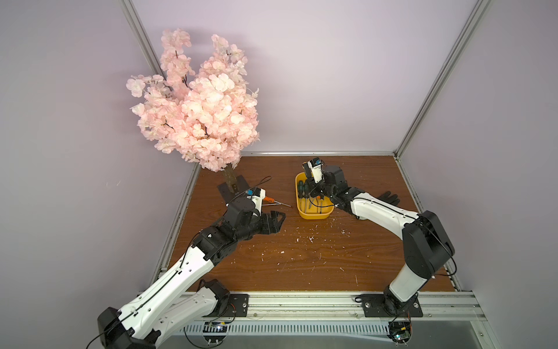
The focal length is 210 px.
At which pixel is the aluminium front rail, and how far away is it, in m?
(432, 306), 0.759 m
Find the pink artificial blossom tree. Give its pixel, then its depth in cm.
(206, 115), 59.1 cm
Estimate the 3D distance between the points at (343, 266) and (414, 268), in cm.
38.0
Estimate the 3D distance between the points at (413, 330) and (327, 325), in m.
0.288
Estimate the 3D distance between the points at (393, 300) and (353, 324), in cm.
17.2
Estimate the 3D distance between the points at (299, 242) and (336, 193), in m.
0.333
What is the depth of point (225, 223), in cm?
54.7
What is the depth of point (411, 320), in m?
0.712
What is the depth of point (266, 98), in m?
1.313
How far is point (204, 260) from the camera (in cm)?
47.6
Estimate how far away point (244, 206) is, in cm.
54.9
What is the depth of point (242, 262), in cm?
85.3
